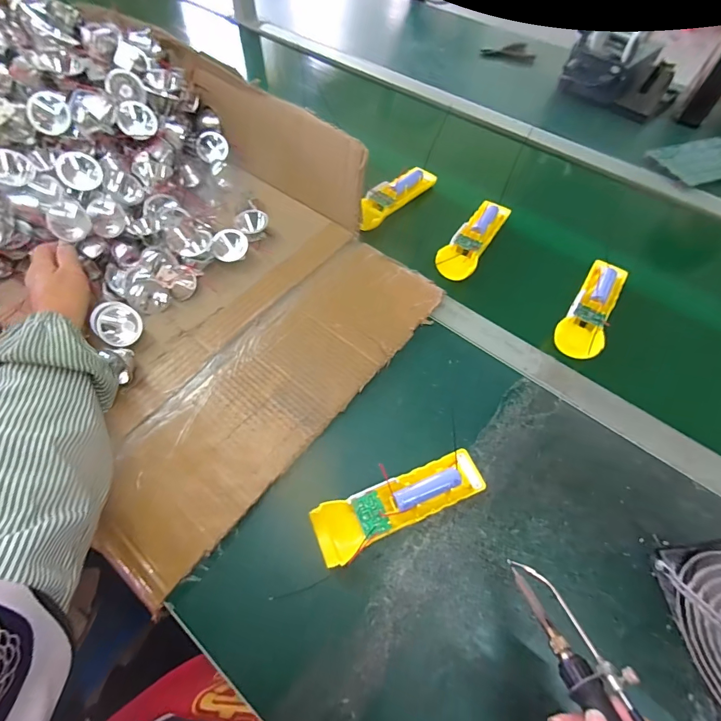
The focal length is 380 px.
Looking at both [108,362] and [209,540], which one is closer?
[209,540]

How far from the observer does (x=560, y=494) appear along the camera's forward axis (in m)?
0.371

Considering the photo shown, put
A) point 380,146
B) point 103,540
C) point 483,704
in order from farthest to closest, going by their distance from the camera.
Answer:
point 380,146 → point 103,540 → point 483,704

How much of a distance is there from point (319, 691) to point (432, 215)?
110.3cm

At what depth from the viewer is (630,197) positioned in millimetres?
1177

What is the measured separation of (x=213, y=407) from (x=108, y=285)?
0.659 ft

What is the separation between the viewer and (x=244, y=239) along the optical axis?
477mm

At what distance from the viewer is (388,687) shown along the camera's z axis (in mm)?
296

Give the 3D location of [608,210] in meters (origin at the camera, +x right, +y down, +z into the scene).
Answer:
(0.822, -0.497, 1.252)

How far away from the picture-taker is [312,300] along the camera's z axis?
1.561ft

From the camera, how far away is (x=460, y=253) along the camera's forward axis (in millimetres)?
518

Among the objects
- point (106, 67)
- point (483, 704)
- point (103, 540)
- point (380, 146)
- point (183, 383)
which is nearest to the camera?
point (483, 704)

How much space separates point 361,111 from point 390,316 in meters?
0.799

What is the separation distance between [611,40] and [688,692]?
950 millimetres

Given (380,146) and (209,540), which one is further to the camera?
(380,146)

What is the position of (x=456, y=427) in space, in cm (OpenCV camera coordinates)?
(10.2, 7.2, 40.2)

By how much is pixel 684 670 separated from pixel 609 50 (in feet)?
3.032

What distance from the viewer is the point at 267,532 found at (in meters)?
0.352

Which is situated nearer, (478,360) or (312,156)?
(478,360)

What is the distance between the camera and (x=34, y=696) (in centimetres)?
19.9

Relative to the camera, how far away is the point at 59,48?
44.4 cm

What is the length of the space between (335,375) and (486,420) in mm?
172

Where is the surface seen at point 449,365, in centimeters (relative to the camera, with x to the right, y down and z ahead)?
(10.3, 0.6, 43.9)
